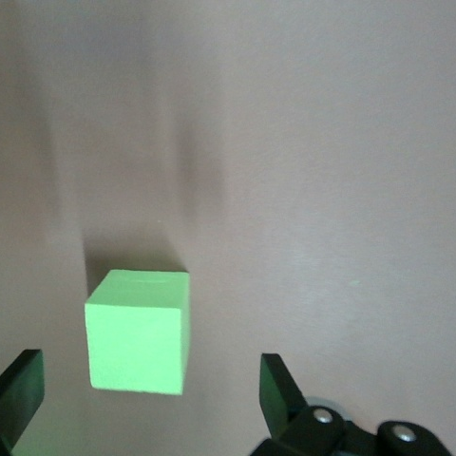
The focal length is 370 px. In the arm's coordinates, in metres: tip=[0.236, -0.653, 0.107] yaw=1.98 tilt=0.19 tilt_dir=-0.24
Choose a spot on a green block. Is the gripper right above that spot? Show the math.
Green block: pixel (137, 331)
Going straight down, the gripper lands at: (166, 322)
Error right in the image ≈ -0.017 m
Error up in the image ≈ -0.006 m
Image right, in the arm's axes = (cos(yaw), sin(yaw)) = (cos(1.98), sin(1.98)) = (-0.398, 0.917)
Image up, in the arm's axes = (-sin(yaw), cos(yaw)) = (-0.917, -0.398)
Move = error right · image right + error up · image up = -0.017 · (-0.398, 0.917) + (-0.006) · (-0.917, -0.398) = (0.012, -0.013) m
New position = tip + move = (0.236, -0.653) + (0.012, -0.013) = (0.248, -0.666) m
Length of the move = √(0.012² + (-0.013)²) = 0.018 m
Lined up (within 0.02 m)? 0.018 < 0.02, so yes
